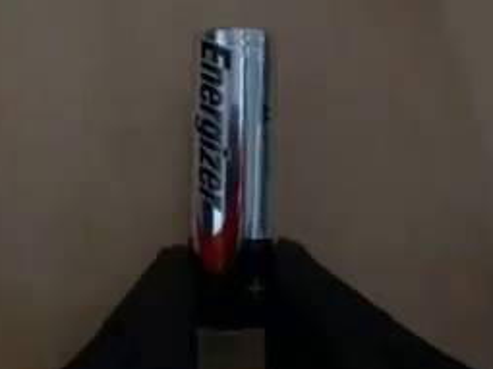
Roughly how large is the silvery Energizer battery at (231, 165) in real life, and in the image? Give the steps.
Physical size: about 3.6 cm
Opposite edges: (231, 28), (231, 265)
Apparent size = 265 - 28 = 237 px
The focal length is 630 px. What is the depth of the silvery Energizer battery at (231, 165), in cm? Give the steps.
Distance from the camera = focal length * physical size / apparent size = 630 * 3.6 / 237 = 9.6 cm
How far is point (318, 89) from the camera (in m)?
0.120
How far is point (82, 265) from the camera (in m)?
0.106
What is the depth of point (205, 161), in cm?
9.7
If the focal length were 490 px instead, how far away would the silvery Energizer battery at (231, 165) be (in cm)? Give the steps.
Distance from the camera = focal length * physical size / apparent size = 490 * 3.6 / 237 = 7.4 cm
